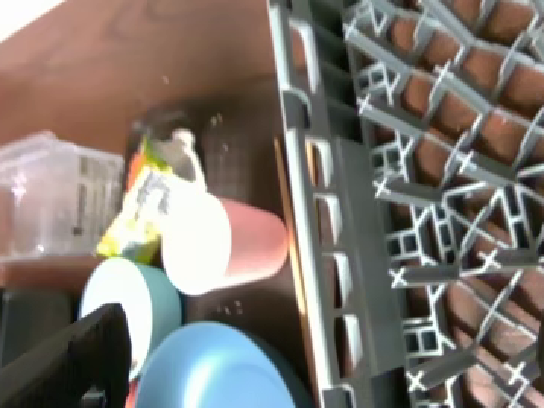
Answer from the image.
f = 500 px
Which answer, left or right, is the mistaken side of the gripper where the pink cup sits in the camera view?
Right.
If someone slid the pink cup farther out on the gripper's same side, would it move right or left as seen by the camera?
Left.
